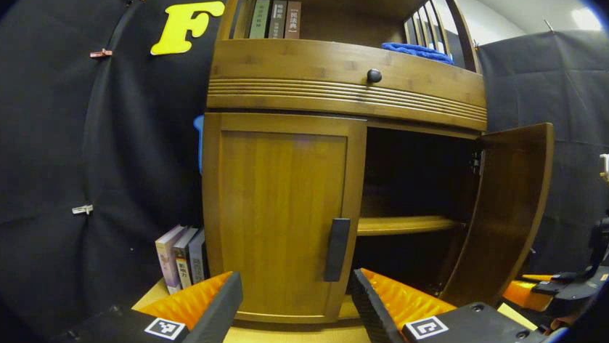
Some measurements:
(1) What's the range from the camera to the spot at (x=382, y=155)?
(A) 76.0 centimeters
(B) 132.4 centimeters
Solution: (A) 76.0 centimeters
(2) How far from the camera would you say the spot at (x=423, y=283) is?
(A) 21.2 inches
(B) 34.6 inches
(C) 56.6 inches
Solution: (A) 21.2 inches
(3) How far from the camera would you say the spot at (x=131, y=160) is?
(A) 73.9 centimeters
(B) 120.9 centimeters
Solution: (A) 73.9 centimeters
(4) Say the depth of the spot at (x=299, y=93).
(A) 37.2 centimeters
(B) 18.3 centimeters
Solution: (A) 37.2 centimeters
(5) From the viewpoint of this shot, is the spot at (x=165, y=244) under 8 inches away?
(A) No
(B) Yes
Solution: (A) No
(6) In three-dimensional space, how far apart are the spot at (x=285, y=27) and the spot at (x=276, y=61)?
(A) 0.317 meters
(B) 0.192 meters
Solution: (A) 0.317 meters
